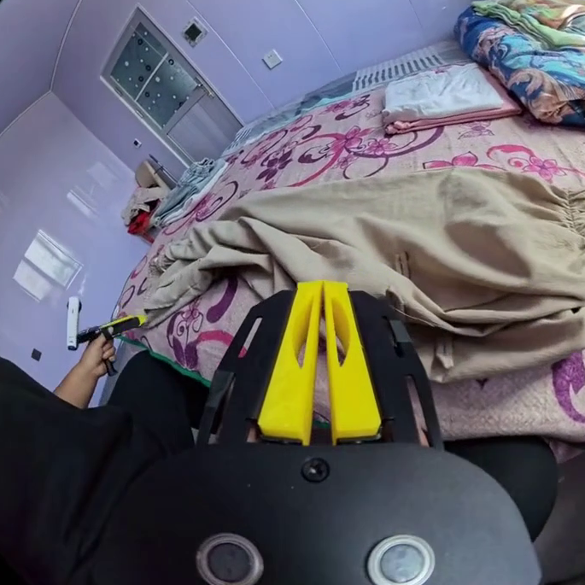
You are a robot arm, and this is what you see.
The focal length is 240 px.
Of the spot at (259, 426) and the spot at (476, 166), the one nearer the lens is the spot at (259, 426).
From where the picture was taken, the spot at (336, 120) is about sixty-two centimetres away.
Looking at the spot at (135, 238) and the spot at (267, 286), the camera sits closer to the spot at (267, 286).
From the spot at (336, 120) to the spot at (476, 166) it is fifty-three centimetres.
